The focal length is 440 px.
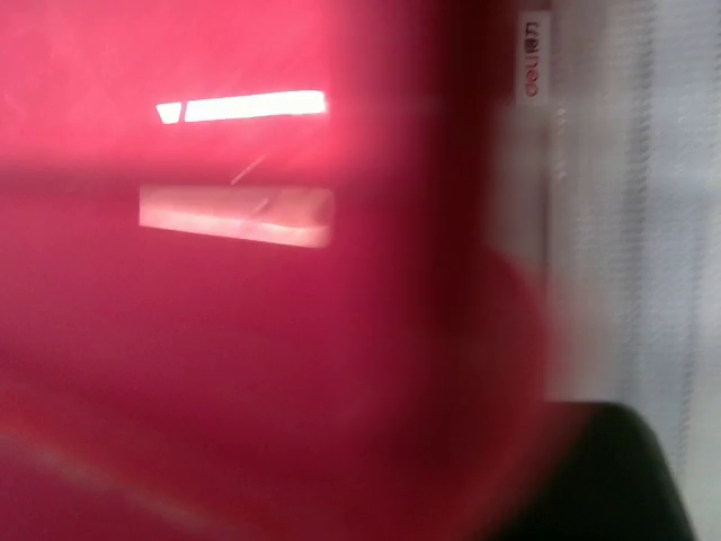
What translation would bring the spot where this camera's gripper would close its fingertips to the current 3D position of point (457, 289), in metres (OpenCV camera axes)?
(0.033, -0.012, -0.011)

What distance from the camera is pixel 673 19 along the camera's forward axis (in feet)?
0.378

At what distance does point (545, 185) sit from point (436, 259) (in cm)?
3.9

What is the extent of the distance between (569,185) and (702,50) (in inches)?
1.81

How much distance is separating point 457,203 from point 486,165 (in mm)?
14

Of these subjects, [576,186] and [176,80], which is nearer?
[576,186]

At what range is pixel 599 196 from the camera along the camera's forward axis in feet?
0.417

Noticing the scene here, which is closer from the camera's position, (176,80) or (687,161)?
(687,161)

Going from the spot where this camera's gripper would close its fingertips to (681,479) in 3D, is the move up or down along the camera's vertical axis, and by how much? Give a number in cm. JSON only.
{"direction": "down", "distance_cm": 4.6}

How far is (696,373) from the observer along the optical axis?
128mm

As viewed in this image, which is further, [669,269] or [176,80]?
[176,80]

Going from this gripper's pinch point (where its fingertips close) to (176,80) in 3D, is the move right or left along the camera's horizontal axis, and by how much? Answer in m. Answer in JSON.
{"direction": "left", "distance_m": 0.061}

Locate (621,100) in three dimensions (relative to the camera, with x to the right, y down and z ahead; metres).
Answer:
(0.070, -0.046, 0.122)

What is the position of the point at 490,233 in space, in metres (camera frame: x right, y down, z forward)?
(0.037, -0.010, 0.134)

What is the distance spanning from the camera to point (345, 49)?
5.28 inches

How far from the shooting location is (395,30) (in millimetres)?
130

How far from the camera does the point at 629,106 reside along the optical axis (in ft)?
0.398

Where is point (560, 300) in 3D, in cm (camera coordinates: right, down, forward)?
(5.8, 1.0, 13.4)

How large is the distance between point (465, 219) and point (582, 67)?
0.053 m

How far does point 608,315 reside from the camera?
0.432ft

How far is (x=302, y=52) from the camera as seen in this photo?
138mm

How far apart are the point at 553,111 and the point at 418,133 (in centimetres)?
3.9

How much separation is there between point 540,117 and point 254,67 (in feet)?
0.297

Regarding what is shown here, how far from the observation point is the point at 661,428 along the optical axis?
5.23 inches

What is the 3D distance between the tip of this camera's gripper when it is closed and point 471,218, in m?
0.052
